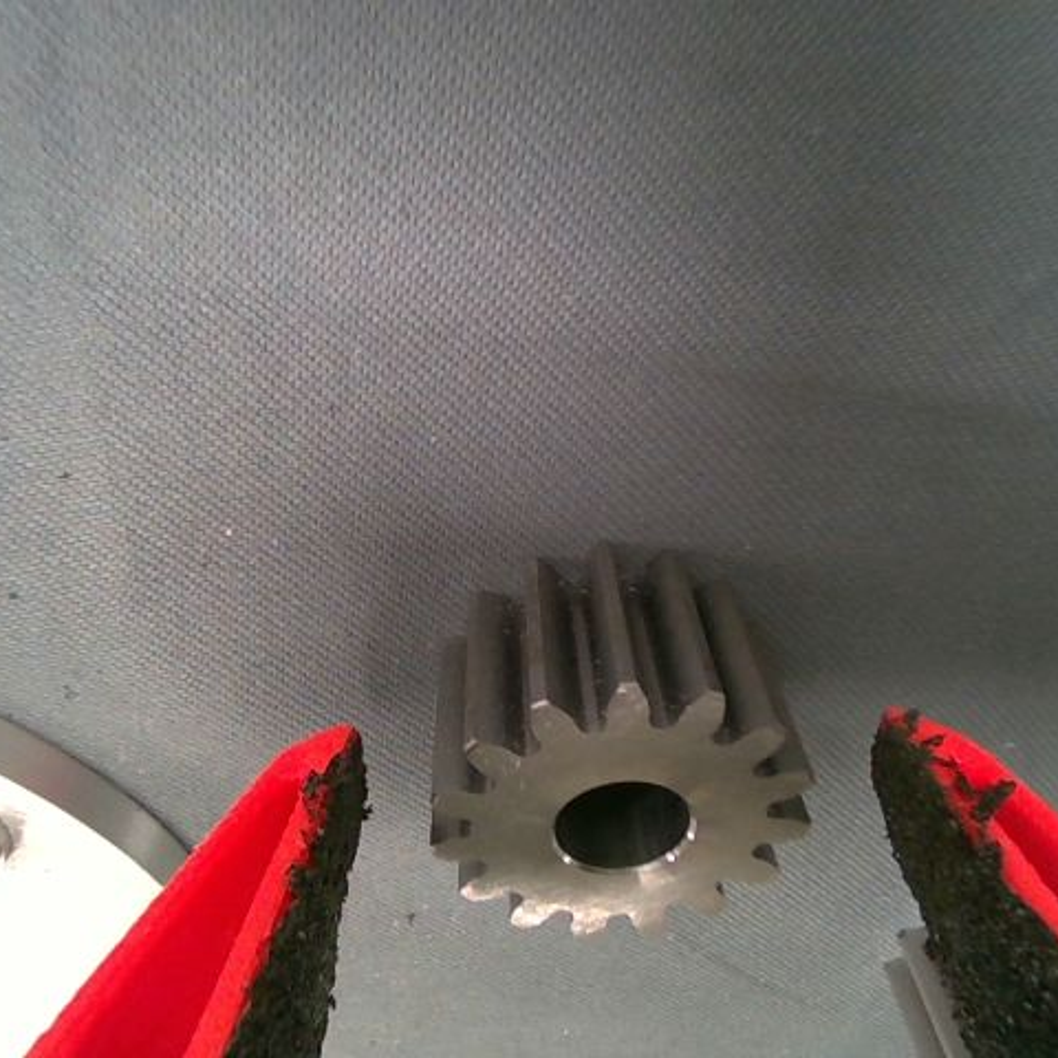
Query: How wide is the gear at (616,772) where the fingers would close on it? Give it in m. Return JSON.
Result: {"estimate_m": 0.038}
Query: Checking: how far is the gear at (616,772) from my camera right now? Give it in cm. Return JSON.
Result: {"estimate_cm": 8.3}
